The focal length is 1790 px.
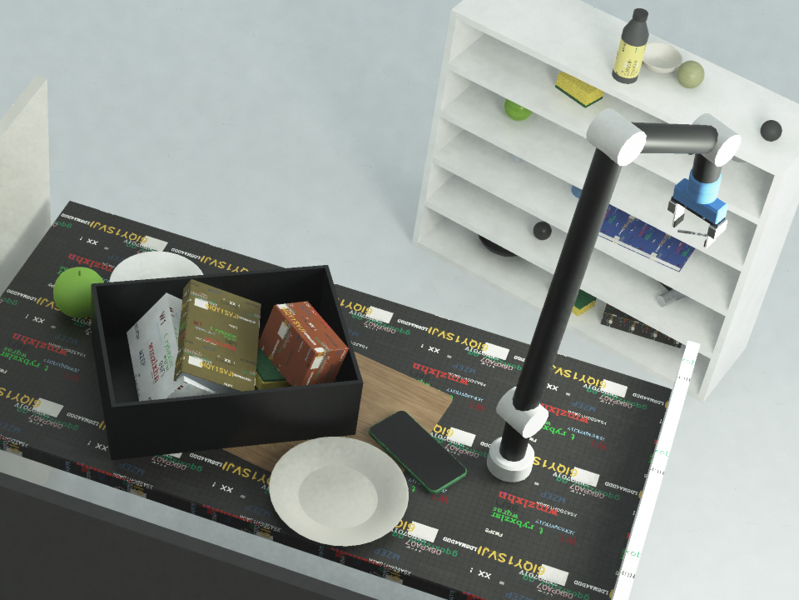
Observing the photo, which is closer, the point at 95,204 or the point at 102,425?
the point at 102,425

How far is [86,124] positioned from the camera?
14.419ft

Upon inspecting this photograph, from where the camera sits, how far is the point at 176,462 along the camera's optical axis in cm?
271.5

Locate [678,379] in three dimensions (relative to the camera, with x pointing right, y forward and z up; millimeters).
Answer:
(441, 2820, -125)

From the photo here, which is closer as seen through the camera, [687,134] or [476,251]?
[687,134]

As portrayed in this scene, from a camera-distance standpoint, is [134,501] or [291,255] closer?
[134,501]

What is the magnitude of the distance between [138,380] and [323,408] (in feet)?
0.954

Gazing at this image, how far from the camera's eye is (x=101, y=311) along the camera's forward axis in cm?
283.3

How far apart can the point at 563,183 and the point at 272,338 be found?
4.595 feet

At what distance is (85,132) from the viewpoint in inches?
172.23

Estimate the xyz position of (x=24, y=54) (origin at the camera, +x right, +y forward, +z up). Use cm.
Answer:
(-95.7, 456.1, 62.5)

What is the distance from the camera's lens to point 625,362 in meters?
4.030

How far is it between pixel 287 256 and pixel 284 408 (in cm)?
146.1

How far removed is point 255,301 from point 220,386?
0.797 ft

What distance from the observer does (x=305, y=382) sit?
2.733 m

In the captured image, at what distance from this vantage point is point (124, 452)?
8.851ft

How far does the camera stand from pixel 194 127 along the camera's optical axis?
4.437 metres
